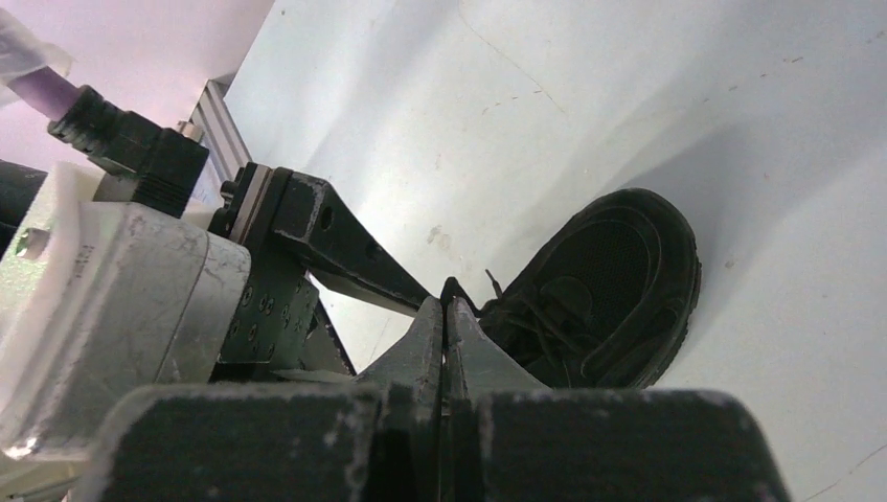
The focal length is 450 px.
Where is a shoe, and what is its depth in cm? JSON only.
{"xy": [586, 319], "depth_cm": 24.5}
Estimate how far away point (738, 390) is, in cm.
26.3
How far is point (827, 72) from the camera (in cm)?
24.1
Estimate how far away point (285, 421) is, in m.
0.033
